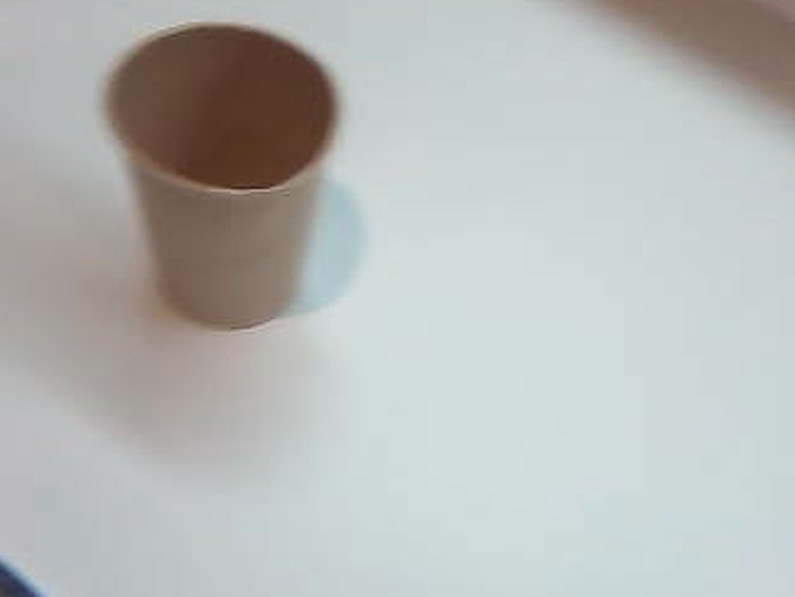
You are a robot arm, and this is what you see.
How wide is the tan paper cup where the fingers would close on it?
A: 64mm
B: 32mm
A: 64mm
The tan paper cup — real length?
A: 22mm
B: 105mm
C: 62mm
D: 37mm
B: 105mm
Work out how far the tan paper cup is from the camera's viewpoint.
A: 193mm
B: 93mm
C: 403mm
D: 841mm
C: 403mm
